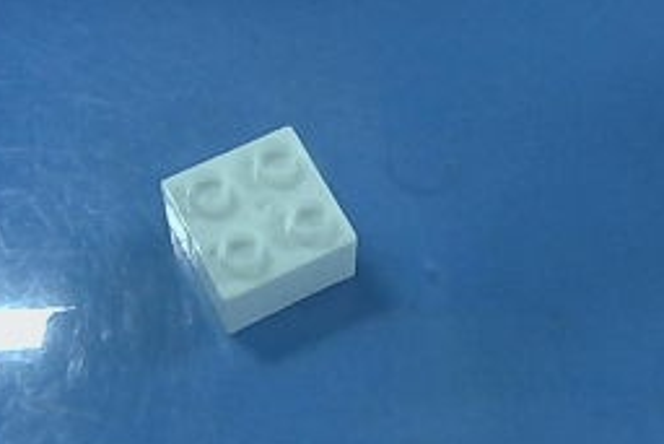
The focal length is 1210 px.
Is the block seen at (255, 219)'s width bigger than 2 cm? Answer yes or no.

yes

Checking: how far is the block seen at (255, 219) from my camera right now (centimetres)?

25.9 cm

